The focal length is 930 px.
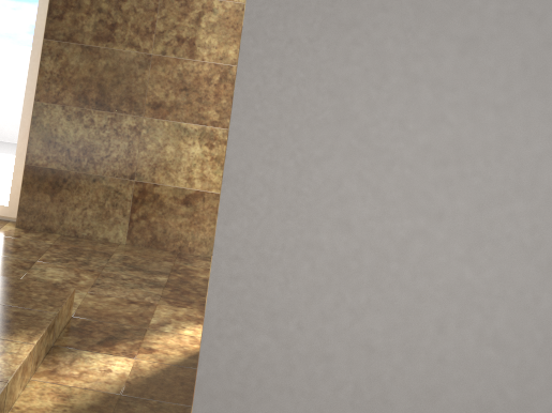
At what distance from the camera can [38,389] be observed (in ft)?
11.7

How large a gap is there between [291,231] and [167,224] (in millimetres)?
3982

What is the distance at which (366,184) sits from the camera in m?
1.50

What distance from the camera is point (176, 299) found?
4734mm

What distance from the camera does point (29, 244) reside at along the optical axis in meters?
5.20

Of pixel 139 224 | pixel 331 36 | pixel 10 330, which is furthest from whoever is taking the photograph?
pixel 139 224

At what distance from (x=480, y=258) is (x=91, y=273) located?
3.60m

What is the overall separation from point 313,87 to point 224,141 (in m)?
3.90

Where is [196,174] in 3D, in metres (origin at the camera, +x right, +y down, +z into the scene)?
(-0.44, -0.17, 5.39)

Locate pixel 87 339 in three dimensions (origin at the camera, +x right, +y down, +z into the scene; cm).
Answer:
(-77, 52, 409)

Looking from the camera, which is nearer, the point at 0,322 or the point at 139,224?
the point at 0,322

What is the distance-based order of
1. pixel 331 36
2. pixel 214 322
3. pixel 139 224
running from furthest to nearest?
1. pixel 139 224
2. pixel 214 322
3. pixel 331 36

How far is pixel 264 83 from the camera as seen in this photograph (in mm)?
1470

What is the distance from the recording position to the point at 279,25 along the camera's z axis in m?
1.45

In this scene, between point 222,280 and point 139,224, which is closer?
point 222,280

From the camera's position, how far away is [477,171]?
1496 millimetres

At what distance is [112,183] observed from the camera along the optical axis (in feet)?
17.7

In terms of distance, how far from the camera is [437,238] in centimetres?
152

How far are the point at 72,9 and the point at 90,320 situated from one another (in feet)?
6.01

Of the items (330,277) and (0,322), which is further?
(0,322)

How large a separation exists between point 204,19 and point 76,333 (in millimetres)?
1913

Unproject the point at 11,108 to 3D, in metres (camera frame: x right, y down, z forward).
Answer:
(-2.25, -0.79, 7.91)

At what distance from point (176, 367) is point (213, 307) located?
8.14 ft
